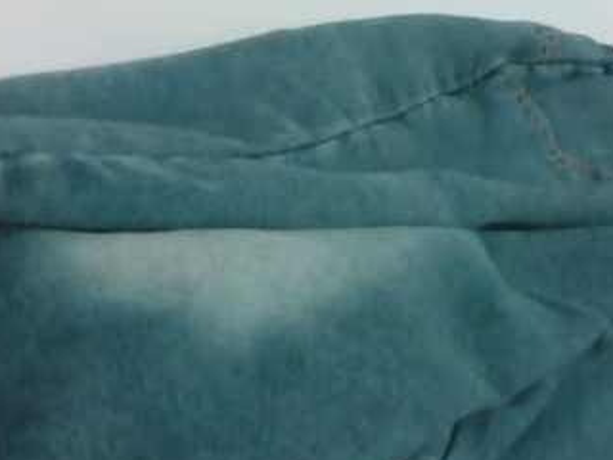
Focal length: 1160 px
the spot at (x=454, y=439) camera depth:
32 centimetres
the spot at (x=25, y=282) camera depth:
27 centimetres
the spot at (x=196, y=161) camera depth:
33 centimetres
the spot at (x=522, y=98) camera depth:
50 centimetres
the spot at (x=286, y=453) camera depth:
28 centimetres
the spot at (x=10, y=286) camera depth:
27 centimetres
